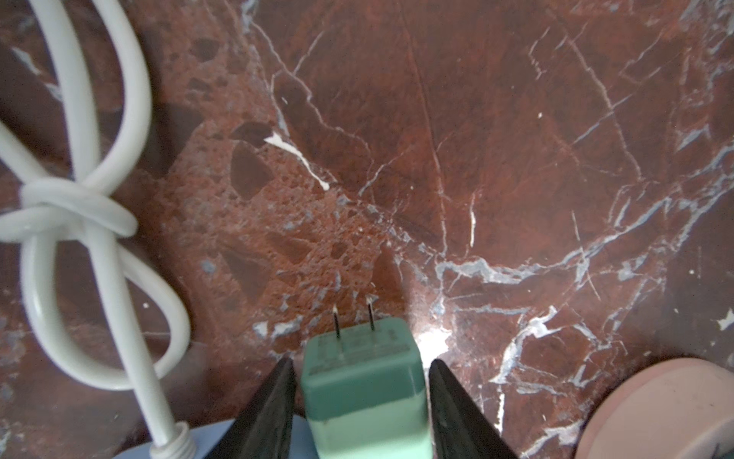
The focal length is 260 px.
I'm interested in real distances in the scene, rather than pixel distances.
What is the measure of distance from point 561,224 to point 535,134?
38mm

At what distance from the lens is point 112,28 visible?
0.077 meters

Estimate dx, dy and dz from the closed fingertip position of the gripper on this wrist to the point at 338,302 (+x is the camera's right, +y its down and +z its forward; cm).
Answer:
(-1.0, -2.3, 1.1)

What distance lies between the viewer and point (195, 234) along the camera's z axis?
0.094 metres

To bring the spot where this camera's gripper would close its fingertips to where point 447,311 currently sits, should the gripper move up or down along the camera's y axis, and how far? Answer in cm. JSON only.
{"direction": "up", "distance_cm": 1.7}

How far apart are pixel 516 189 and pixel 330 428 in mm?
107

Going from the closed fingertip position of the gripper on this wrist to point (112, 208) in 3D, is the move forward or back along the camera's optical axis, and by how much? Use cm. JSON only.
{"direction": "back", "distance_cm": 2.1}

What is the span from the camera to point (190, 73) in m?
0.086

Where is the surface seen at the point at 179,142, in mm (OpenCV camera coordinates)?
(-64, -28, 89)

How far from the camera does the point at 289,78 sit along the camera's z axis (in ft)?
0.293

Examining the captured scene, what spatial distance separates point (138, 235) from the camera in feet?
0.301

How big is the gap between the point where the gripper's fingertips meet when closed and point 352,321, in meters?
0.020

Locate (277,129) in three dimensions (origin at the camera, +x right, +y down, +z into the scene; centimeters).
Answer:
(-3.1, -3.3, 9.2)

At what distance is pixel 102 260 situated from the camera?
3.01 inches

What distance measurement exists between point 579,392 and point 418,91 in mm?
153

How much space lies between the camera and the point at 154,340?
0.324 ft

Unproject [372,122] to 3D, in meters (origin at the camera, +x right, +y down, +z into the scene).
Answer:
(0.002, -0.036, 0.095)

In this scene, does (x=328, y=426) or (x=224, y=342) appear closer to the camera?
(x=328, y=426)

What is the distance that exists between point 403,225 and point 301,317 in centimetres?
5.4

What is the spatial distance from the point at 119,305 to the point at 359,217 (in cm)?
8.1

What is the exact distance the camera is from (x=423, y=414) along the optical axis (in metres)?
0.086

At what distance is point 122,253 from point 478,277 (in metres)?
0.132

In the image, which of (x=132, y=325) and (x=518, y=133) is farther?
(x=518, y=133)

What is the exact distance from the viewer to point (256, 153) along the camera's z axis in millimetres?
92

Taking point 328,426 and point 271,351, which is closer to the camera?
point 328,426
